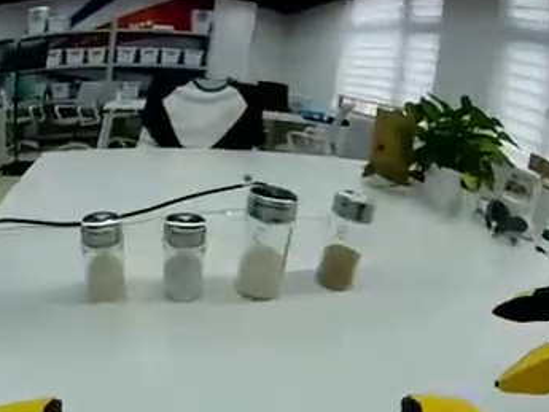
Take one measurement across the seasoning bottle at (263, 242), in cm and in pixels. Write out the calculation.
Actual size ≈ 4.3 cm
Opposite edges: (247, 239), (286, 247)
Size in pixels = sqrt((286 - 247)^2 + (247 - 239)^2) = 40 px
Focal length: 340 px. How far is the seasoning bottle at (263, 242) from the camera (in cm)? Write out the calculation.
Depth = focal length * actual size / size in pixels = 340 * 4.3 / 40 = 36.5 cm
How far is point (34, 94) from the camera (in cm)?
275.5
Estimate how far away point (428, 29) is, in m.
2.231
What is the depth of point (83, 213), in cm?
54.5
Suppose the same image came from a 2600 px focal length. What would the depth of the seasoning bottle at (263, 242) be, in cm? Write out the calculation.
Depth = focal length * actual size / size in pixels = 2600 * 4.3 / 40 = 279.5 cm
